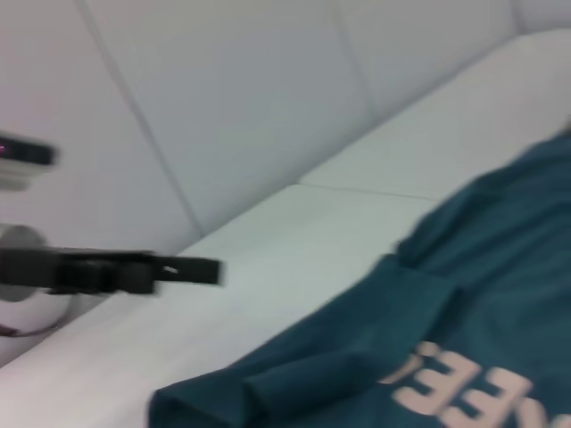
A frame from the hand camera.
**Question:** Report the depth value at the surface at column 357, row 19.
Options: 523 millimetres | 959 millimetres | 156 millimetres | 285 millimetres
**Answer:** 959 millimetres

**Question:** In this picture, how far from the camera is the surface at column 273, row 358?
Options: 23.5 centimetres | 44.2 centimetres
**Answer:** 44.2 centimetres

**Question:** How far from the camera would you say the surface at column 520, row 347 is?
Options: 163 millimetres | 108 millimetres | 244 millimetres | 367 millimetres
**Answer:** 367 millimetres

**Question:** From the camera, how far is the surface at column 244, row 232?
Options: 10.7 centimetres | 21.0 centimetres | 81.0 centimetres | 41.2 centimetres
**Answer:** 81.0 centimetres

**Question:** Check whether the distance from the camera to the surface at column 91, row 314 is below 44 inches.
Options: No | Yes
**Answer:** Yes

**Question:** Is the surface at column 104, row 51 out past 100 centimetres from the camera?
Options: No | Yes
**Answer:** No

